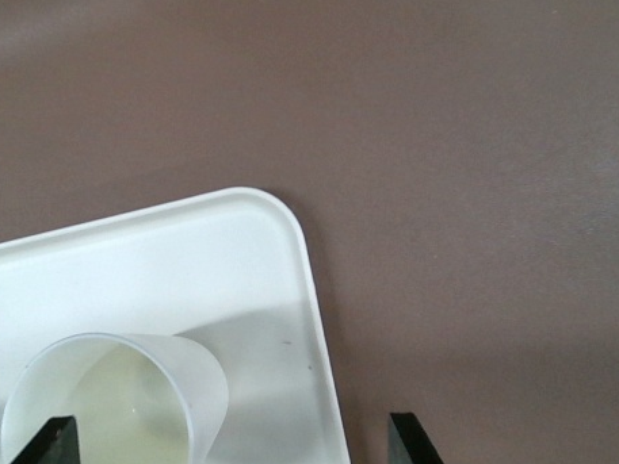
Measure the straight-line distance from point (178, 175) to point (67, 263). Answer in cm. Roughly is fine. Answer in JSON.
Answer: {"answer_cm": 8}
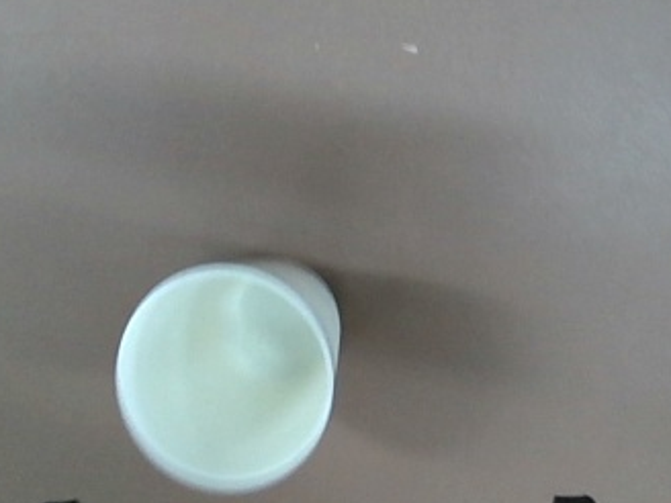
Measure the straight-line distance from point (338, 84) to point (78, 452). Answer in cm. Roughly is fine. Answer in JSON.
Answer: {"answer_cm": 20}
